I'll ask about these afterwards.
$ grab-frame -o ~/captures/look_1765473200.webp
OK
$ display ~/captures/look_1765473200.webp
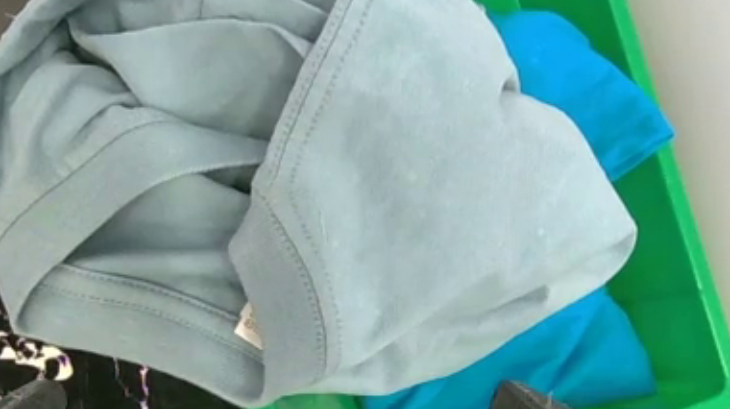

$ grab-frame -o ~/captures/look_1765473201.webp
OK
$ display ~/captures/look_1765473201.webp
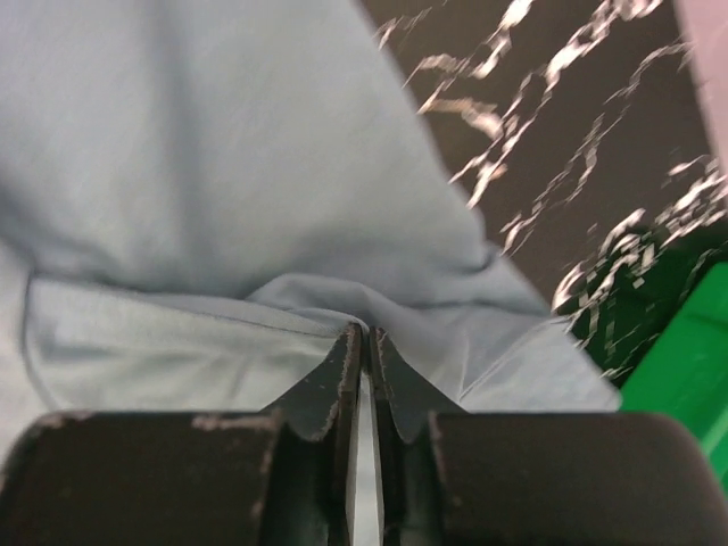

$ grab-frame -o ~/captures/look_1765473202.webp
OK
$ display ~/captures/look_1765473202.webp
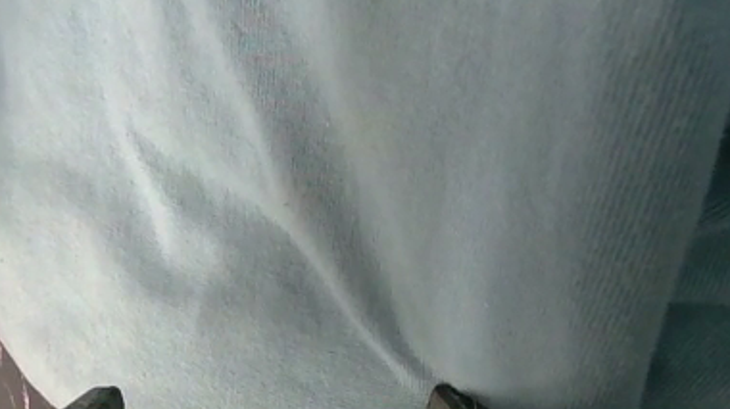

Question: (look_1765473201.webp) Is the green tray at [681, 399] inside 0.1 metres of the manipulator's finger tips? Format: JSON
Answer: {"answer": false}

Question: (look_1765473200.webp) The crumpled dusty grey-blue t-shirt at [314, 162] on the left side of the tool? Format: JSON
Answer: {"answer": false}

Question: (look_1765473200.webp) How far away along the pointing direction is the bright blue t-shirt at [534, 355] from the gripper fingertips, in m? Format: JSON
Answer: {"answer_m": 0.141}

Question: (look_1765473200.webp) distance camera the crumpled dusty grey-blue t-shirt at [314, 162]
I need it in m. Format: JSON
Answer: {"answer_m": 0.240}

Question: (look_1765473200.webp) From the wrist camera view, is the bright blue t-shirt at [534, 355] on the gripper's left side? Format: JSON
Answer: {"answer": false}

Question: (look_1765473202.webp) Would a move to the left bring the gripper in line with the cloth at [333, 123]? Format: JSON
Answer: {"answer": false}

